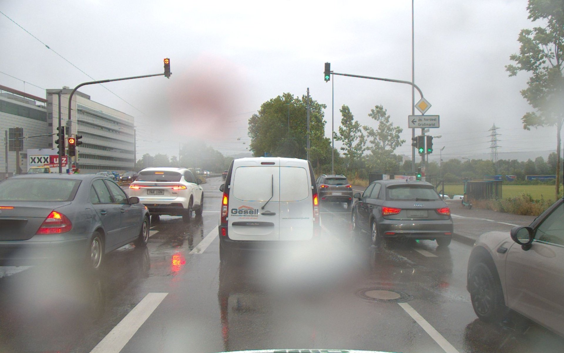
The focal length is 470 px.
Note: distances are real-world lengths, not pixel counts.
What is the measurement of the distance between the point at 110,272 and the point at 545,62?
1628cm

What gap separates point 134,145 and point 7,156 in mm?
7951

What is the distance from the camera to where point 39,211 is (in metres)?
6.05

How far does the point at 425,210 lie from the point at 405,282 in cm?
147

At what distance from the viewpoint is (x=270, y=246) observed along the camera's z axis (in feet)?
25.0

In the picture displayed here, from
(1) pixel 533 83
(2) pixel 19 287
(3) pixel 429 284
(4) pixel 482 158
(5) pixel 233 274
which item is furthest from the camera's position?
(4) pixel 482 158

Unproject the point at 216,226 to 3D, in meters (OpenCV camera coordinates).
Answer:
(-1.12, 0.81, 7.62)

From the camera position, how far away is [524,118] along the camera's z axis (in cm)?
1802

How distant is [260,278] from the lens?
7451 millimetres

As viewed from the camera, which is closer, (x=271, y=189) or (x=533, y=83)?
(x=271, y=189)

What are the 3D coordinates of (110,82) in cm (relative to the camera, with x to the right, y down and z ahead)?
(-849, -417, 2279)

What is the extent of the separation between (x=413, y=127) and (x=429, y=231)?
14.2 m

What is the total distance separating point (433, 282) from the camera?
9.74 m

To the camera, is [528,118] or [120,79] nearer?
[528,118]

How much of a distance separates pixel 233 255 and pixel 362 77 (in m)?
17.3

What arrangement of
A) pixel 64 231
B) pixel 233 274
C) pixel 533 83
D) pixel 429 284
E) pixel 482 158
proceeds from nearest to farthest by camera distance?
pixel 64 231, pixel 233 274, pixel 429 284, pixel 533 83, pixel 482 158

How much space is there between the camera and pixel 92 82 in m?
22.7

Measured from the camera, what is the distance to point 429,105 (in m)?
23.2

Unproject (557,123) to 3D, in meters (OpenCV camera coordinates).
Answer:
(9.48, -1.67, 16.62)

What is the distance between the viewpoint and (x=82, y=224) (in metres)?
6.46

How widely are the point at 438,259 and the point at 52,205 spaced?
712 cm

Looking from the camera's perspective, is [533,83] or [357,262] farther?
[533,83]

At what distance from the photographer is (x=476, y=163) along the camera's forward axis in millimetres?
22612
